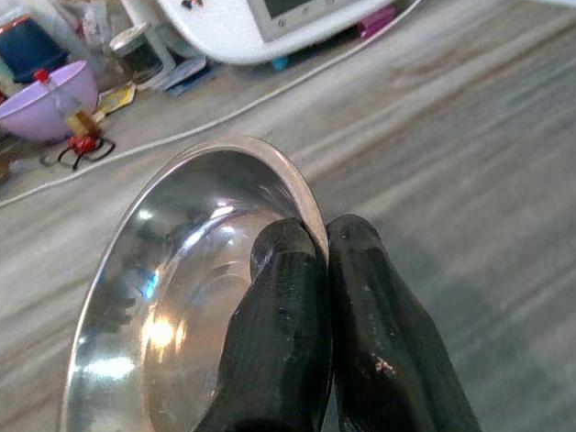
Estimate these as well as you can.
What's the distance between the spot at pixel (83, 38) and the spot at pixel (539, 413) (centimeters)?
60.6 cm
How far does the spot at pixel (494, 283) lie from the point of view of this shot (centimeters)?
11.7 cm
which is nearer, the spot at pixel (570, 40) or the spot at pixel (83, 38)
the spot at pixel (570, 40)
Compare the spot at pixel (478, 88) with the spot at pixel (539, 413): which one is closer to the camera?
the spot at pixel (539, 413)
